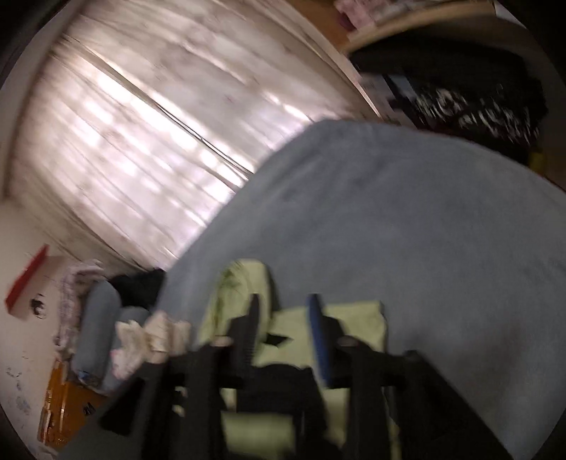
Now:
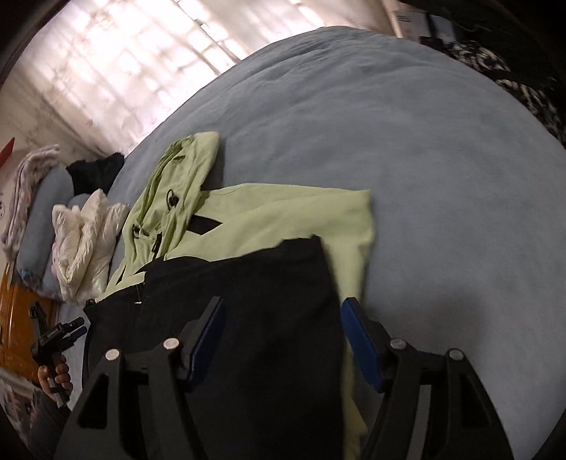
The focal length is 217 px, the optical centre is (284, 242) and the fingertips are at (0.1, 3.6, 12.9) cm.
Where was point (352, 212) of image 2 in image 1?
[371, 319]
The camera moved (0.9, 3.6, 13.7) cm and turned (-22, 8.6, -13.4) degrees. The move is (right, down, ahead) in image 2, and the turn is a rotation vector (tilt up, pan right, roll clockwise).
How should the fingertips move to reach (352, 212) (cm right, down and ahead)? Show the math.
In image 1: (371, 319)
Lens distortion: too large to triangulate
Estimated depth ≈ 16.9 cm
Right of the camera ≈ 5.5 cm
Down from the camera ≈ -2.4 cm
Offset = (right, down, depth) − fingertips = (5.5, -2.4, 16.9) − (0.1, 3.6, 12.9) = (5.4, -6.0, 4.0) cm
Between the fingers? no
